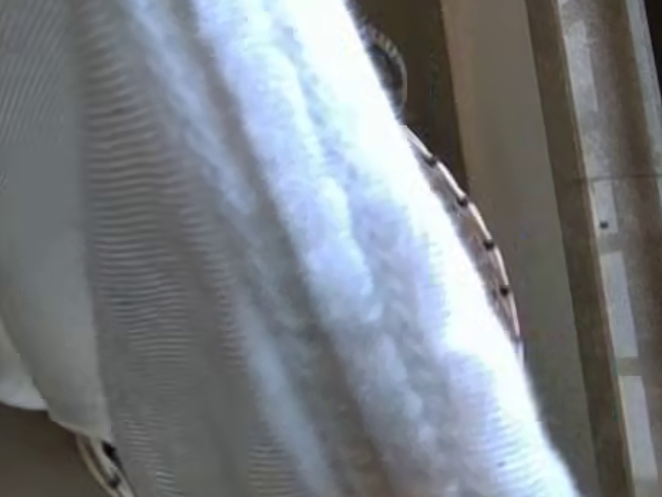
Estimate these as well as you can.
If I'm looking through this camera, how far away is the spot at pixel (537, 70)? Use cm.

approximately 93.7 centimeters

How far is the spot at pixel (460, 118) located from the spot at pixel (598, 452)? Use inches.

approximately 15.7 inches

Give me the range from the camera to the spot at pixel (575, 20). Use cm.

approximately 91.4 centimeters

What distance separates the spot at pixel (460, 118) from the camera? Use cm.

approximately 107.9 centimeters

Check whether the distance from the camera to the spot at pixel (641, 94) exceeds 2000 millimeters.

no

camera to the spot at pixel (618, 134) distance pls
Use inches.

approximately 36.0 inches

